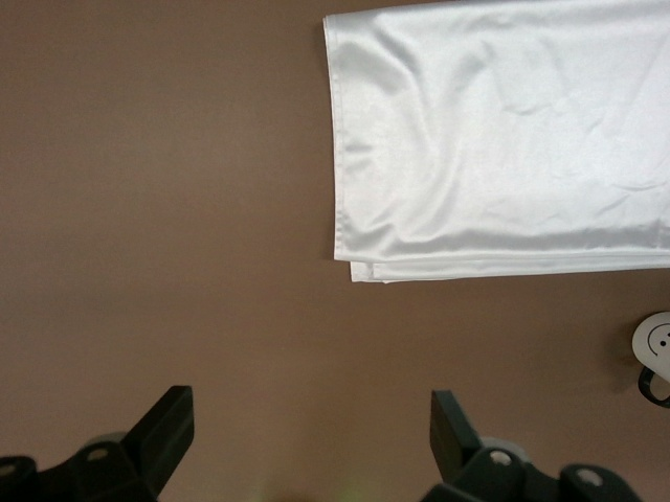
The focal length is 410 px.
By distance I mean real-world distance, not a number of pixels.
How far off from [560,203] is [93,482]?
1.907 feet

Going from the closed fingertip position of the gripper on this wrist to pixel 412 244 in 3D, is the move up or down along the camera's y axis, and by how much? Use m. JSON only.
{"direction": "up", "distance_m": 0.078}

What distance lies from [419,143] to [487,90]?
107 mm

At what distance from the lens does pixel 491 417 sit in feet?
2.013

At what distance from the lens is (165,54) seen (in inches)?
21.00

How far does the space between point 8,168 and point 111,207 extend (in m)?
0.156

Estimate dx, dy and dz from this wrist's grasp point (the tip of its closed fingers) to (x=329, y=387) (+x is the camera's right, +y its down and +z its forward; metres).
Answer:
(-0.004, 0.139, 0.455)

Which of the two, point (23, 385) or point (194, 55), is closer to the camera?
point (194, 55)

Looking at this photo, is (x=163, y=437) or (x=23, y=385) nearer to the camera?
(x=163, y=437)

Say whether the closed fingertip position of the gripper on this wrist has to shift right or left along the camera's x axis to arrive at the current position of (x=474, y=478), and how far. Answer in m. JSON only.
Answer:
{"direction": "right", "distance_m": 0.044}

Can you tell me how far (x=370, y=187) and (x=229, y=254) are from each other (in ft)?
0.728

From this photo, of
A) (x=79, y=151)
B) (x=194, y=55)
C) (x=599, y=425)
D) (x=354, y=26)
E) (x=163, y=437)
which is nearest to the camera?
(x=163, y=437)

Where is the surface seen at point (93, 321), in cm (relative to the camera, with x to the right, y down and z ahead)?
(-37.6, 10.2, 61.9)

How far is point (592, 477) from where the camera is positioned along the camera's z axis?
96mm

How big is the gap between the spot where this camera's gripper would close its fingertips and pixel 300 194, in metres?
0.425

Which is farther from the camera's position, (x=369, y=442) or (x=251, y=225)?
(x=369, y=442)

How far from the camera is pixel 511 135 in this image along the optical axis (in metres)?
0.527

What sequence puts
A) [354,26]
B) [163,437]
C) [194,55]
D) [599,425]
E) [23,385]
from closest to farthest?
1. [163,437]
2. [354,26]
3. [194,55]
4. [599,425]
5. [23,385]

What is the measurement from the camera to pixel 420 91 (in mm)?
520

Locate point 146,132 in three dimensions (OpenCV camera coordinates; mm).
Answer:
(-265, -170, 556)

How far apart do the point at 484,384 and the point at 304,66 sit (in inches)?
20.36

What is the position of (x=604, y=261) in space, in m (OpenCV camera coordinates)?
(0.362, 0.009, 0.547)

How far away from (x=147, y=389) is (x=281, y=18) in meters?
0.579

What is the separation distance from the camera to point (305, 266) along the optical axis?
1.908 feet

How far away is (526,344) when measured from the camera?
58.6 centimetres

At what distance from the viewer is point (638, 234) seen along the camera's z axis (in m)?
0.538

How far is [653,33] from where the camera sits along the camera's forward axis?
1.618 ft
